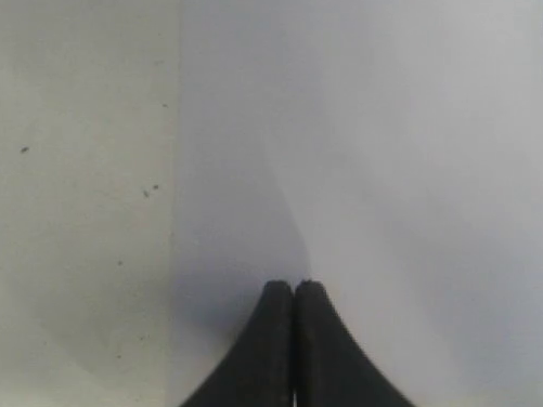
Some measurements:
[request] Is the separation between the cream bench at (x=50, y=160) and the camera under 70 millimetres? Answer yes or no.
[reply] No.
[request] The paler sheet at (x=408, y=160) is less than 300 millimetres from camera, true? Answer yes or no.
[reply] Yes.
[request] Let me know the depth of the spot at pixel (x=92, y=246). Answer in millimetres. Answer in a sentence.
[reply] The estimated depth of the spot at pixel (x=92, y=246) from the camera is 112 millimetres.
[request] Would the spot at pixel (x=267, y=209) be more than 160 millimetres from the camera in this shot? Answer yes or no.
[reply] No.
[request] Depth to the spot at pixel (x=448, y=23), please. Answer in millimetres. Tell me briefly.
[reply] The spot at pixel (x=448, y=23) sits 136 millimetres from the camera.
[request] Determine the distance from the cream bench at (x=50, y=160) to the paler sheet at (x=408, y=160). Answer in millimetres. Answer in a sentence.
[reply] The estimated distance from the paler sheet at (x=408, y=160) to the cream bench at (x=50, y=160) is 85 millimetres.
